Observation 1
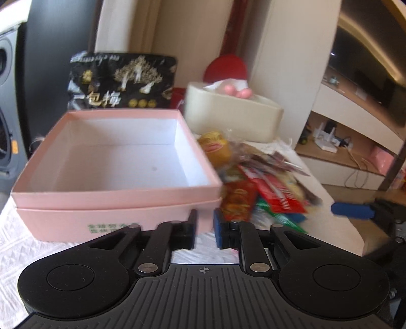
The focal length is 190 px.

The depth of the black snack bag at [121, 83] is 0.343 metres.
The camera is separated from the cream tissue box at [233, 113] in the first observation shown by 0.401 metres.
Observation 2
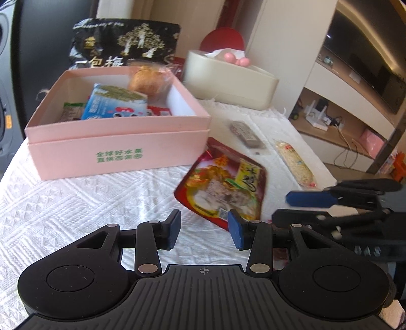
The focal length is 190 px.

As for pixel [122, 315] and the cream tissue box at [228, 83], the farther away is the cream tissue box at [228, 83].
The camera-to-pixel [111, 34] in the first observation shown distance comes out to 0.342 metres.
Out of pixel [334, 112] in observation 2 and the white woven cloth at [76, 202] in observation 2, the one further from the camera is pixel [334, 112] in observation 2.
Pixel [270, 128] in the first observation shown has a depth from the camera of 0.445 metres.
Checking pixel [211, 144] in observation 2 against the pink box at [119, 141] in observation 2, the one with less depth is the pink box at [119, 141] in observation 2.
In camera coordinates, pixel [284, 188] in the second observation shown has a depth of 0.256 metres.
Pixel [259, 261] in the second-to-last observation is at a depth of 0.063 metres.
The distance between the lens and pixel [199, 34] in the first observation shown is 0.666 metres.
